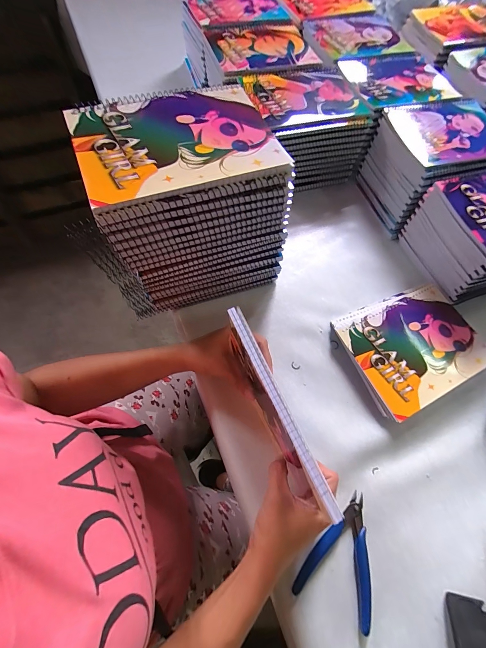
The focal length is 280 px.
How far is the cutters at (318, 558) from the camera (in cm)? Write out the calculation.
Opposite edges: (361, 493), (361, 635)
Actual span: about 16.2 cm
Apparent span = 635 - 493 = 142 px
Depth = focal length * actual span / apparent span = 280 * 16.2 / 142 = 31.9 cm
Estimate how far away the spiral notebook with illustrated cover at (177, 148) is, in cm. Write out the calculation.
Opposite edges: (76, 161), (264, 120)
Actual span: about 19.7 cm
Apparent span = sqrt((264 - 76)^2 + (161 - 120)^2) = 192 px
Depth = focal length * actual span / apparent span = 280 * 19.7 / 192 = 28.7 cm
